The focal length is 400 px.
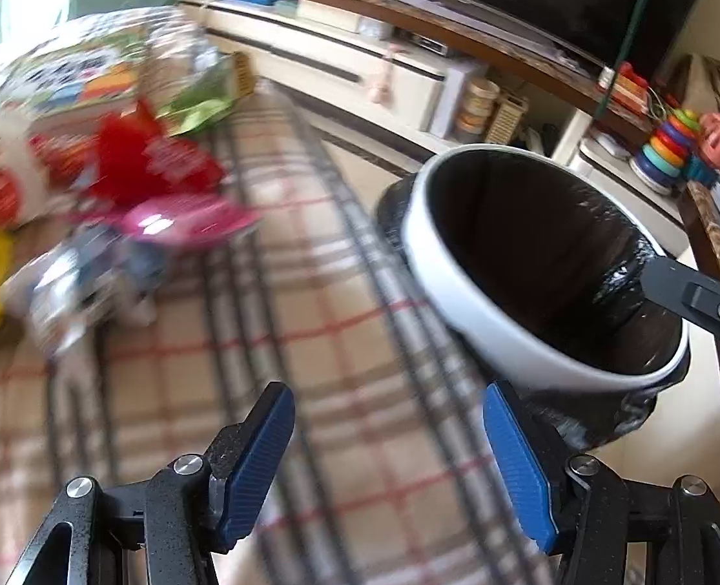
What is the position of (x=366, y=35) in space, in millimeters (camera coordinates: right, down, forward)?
(8, -781, 1033)

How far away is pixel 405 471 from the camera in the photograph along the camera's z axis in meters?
0.143

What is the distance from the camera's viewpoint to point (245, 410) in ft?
0.486

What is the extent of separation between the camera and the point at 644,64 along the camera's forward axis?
2.477 feet

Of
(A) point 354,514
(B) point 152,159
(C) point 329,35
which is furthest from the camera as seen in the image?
(C) point 329,35

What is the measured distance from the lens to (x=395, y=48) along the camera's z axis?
1.010 m

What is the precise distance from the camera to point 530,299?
35.1cm

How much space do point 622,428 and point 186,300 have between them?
231mm

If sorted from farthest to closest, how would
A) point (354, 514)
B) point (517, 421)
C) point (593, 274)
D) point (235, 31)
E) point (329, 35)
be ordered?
point (235, 31)
point (329, 35)
point (593, 274)
point (354, 514)
point (517, 421)

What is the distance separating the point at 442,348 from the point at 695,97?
4.078 ft

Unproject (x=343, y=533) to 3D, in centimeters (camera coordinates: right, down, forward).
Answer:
(-0.7, 8.8, 12.6)

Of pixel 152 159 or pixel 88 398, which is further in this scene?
pixel 152 159

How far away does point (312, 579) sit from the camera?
0.376 ft

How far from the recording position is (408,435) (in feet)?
0.502

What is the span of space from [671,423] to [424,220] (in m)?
0.600

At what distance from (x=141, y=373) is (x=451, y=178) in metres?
0.222

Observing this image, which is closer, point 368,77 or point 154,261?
point 154,261

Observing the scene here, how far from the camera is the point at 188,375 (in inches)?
5.94

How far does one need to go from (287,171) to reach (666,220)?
1049 millimetres

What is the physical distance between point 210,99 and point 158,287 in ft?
0.524

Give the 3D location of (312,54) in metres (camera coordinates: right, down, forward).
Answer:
(-0.160, -0.750, 1.097)

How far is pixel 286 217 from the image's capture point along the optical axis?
0.694 ft

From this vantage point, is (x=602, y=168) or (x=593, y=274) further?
(x=602, y=168)
